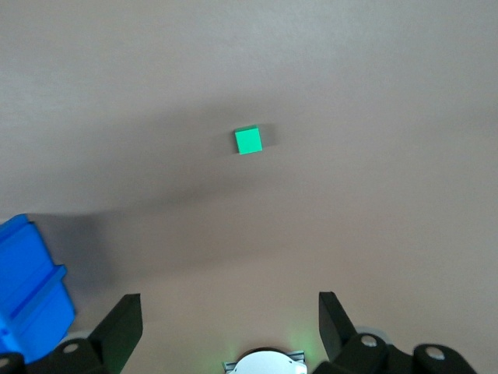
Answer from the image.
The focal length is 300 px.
What's the camera's distance to the green cube? Round it.
47 centimeters

How much do I need to move up or down, in my own frame, to center the gripper on the green cube? Round it.
up by 10 centimeters

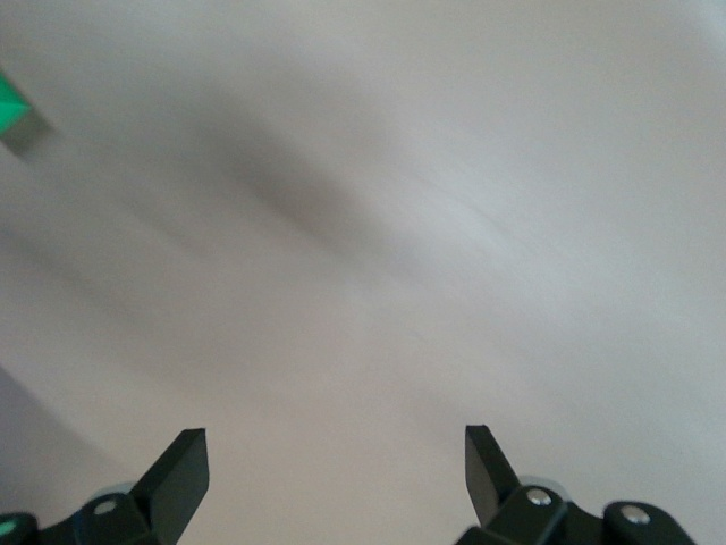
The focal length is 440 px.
What's the camera's distance to the green cube? Round it.
29 centimeters

How much do I need to move up or down, in my own frame, to center the gripper on the green cube? Round it.
up by 16 centimeters

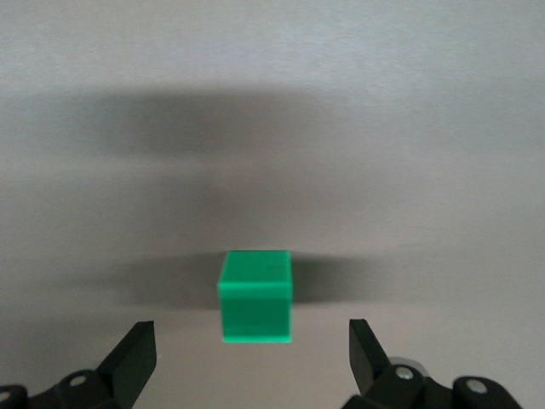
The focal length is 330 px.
What's the camera's distance to the green cube? Round it.
15 centimeters

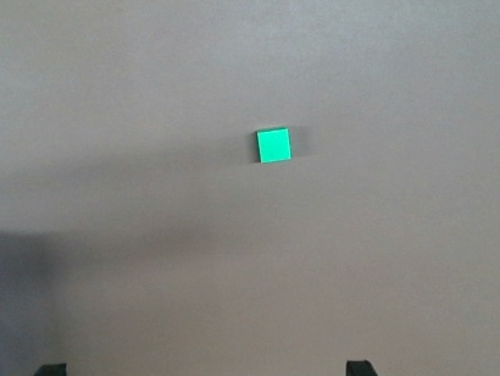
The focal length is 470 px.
What's the camera's distance to the green cube? Round it.
55 centimeters

